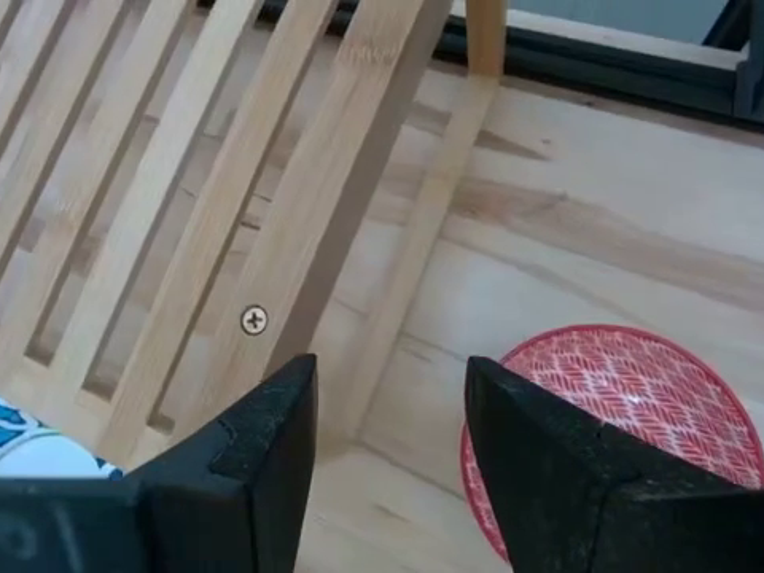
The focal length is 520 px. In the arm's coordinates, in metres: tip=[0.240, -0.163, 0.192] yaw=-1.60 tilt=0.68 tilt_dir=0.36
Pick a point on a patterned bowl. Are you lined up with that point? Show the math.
Patterned bowl: pixel (619, 371)
Going straight down, the gripper lands at: (469, 408)
Offset right in the picture: about 0.074 m
Offset up in the picture: about 0.015 m
Picture right, in the arm's axes = (cos(yaw), sin(yaw)) = (cos(-1.60), sin(-1.60)) = (-0.029, -1.000)
Picture up, in the arm's axes = (-sin(yaw), cos(yaw)) = (1.000, -0.029)
Move = offset right * picture right + offset up * picture up = 0.074 * (-0.029, -1.000) + 0.015 * (1.000, -0.029) = (0.013, -0.074) m
New position = tip + move = (0.240, -0.163) + (0.013, -0.074) = (0.253, -0.237) m
Length of the move = sqrt(0.013^2 + (-0.074)^2) = 0.075 m
Lined up (within 0.02 m)? 0.075 >= 0.02, so no
